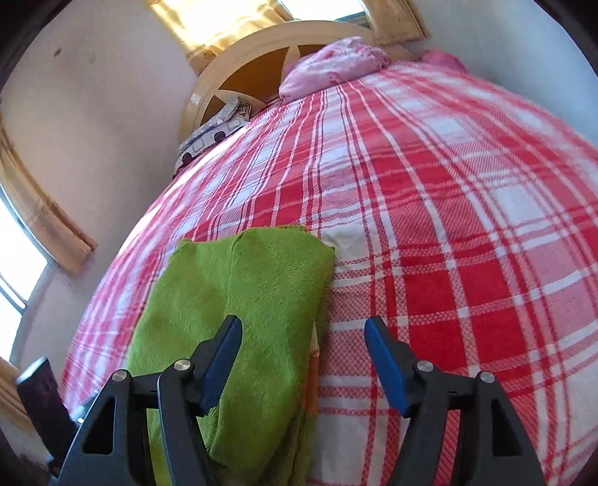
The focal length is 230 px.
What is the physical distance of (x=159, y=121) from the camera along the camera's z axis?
1.502 metres

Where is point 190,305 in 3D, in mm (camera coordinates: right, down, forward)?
(-97, 54, 186)

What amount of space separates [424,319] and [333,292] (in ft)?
0.234

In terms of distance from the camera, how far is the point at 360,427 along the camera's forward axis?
9.3 centimetres

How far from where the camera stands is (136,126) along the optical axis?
59.65 inches

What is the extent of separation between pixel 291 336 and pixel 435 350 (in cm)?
8.6

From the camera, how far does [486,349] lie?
0.087 meters

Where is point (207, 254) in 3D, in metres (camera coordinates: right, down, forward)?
(-0.096, 0.011, 0.231)

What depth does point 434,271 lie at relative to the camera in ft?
0.451

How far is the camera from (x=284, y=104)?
102.1cm

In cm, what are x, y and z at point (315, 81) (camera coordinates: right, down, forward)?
(7.4, -75.1, 88.7)

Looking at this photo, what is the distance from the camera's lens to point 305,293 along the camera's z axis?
150 millimetres

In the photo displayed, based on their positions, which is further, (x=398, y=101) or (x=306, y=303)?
(x=398, y=101)

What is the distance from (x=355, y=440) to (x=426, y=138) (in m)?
0.312

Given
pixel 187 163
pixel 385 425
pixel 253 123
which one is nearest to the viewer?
pixel 385 425

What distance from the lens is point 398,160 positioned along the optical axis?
0.236 meters

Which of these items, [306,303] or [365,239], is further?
[365,239]

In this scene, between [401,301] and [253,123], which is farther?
[253,123]

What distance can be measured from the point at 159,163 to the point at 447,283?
2301 millimetres

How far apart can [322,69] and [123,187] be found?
184.6 centimetres

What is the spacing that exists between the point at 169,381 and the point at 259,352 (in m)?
0.073

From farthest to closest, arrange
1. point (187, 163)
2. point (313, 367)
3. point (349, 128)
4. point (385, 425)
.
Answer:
point (187, 163), point (349, 128), point (313, 367), point (385, 425)

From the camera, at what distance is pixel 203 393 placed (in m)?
0.062
